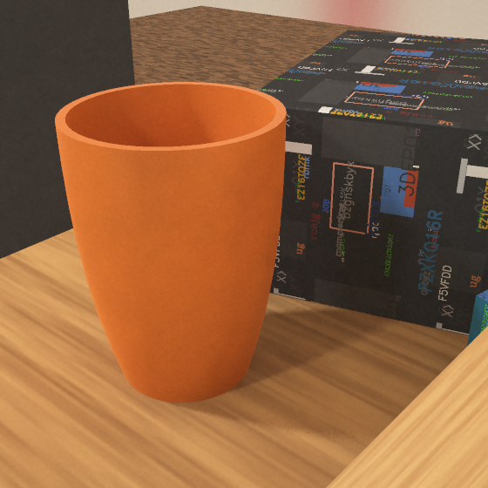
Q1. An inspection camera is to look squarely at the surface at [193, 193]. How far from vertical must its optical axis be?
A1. 89 deg

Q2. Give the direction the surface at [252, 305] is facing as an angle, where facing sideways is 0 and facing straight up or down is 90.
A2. 9 deg

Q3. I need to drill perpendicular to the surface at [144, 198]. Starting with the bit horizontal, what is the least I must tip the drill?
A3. 1 deg

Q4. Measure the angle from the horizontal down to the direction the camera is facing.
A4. 28 deg

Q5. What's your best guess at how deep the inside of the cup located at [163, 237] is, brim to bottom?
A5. 10.2 cm

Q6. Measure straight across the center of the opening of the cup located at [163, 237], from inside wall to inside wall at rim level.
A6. 7.1 cm

